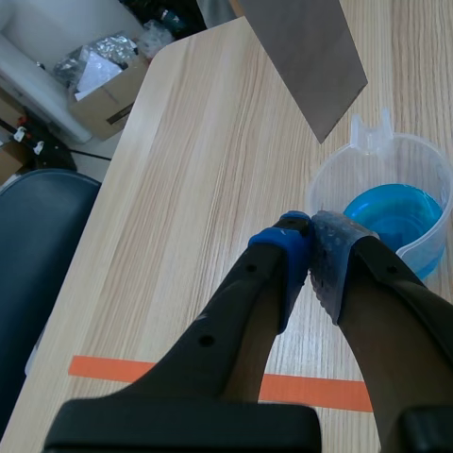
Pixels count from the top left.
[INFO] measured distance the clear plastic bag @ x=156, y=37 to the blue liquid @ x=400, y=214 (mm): 2069
